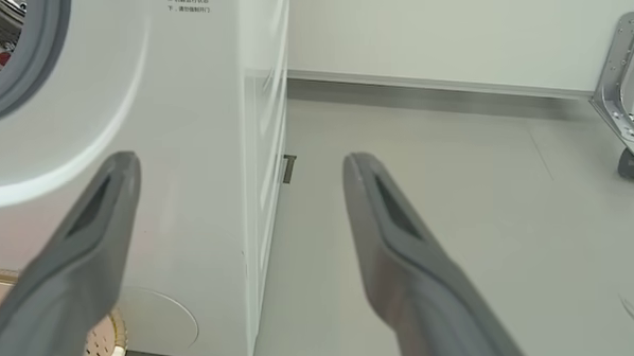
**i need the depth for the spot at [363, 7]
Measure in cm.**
Depth: 92.8 cm.

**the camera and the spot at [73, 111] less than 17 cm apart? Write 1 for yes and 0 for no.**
0

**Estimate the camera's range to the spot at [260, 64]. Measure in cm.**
Around 43.9 cm.

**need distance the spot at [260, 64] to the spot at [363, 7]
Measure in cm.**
54.3 cm

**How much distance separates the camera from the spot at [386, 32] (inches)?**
Approximately 37.6 in.

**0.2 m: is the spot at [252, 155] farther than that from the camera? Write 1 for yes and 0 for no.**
1

